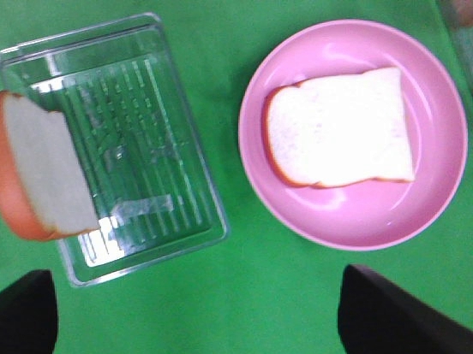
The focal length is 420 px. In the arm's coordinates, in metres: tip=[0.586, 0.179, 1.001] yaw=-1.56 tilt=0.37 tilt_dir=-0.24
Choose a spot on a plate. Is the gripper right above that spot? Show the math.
Plate: at (367, 215)
Spot straight below the gripper: (162, 220)
Gap right in the image ≈ 0.193 m
Gap up in the image ≈ 0.007 m
Image right, in the arm's axes = (cos(yaw), sin(yaw)) = (cos(-1.56), sin(-1.56)) = (0.011, -1.000)
Image up, in the arm's axes = (-sin(yaw), cos(yaw)) = (1.000, 0.011)
Move = gap right × image right + gap up × image up = 0.193 × (0.011, -1.000) + 0.007 × (1.000, 0.011) = (0.009, -0.193) m
Goal = tip + move = (0.586, 0.179) + (0.009, -0.193) = (0.595, -0.014) m
Length of the move = √(0.009² + (-0.193)²) = 0.193 m
Lined up (within 0.02 m)? 0.193 ≥ 0.02, so no
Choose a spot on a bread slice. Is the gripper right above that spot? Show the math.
Bread slice: at (334, 132)
Spot straight below the gripper: (162, 220)
Gap right in the image ≈ 0.153 m
Gap up in the image ≈ 0.082 m
Image right, in the arm's axes = (cos(yaw), sin(yaw)) = (cos(-1.56), sin(-1.56)) = (0.011, -1.000)
Image up, in the arm's axes = (-sin(yaw), cos(yaw)) = (1.000, 0.011)
Move = gap right × image right + gap up × image up = 0.153 × (0.011, -1.000) + 0.082 × (1.000, 0.011) = (0.084, -0.152) m
Goal = tip + move = (0.586, 0.179) + (0.084, -0.152) = (0.670, 0.027) m
Length of the move = √(0.084² + (-0.152)²) = 0.174 m
Lined up (within 0.02 m)? 0.174 ≥ 0.02, so no
